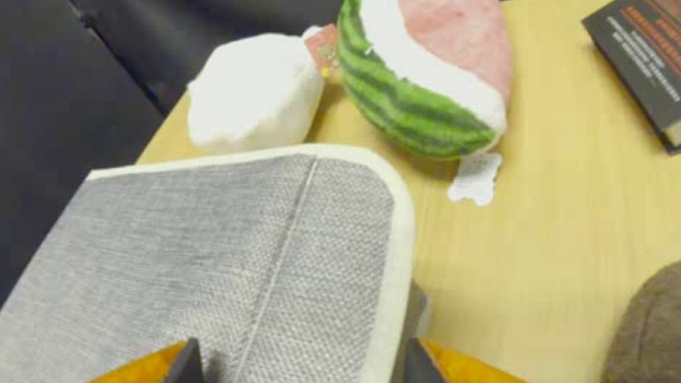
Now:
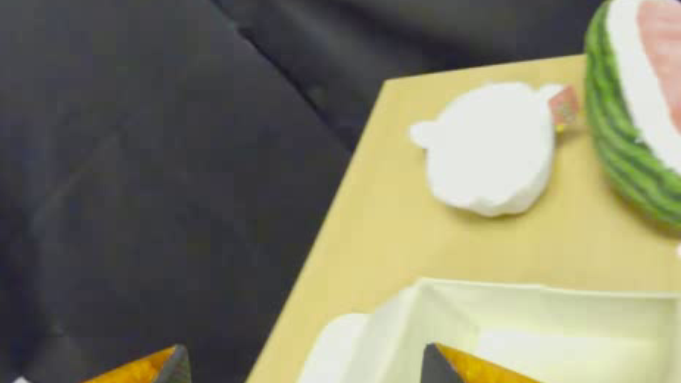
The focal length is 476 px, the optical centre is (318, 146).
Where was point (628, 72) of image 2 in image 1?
out of view
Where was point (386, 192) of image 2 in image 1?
[170, 155]
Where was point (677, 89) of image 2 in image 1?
[417, 0]
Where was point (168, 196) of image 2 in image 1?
[1, 173]
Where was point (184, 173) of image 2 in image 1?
[18, 151]
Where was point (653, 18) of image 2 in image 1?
out of view
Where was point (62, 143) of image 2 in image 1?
out of view
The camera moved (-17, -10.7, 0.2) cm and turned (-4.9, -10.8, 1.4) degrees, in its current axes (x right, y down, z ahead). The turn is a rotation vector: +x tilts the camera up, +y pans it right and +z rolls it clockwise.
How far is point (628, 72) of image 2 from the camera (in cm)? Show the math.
Same point in image 1: out of view, so can't triangulate
Depth by eye ≈ 35.8 cm
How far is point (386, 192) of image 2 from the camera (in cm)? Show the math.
Same point in image 1: (170, 155)
Lens distortion: too large to triangulate
Depth by eye ≈ 63.7 cm
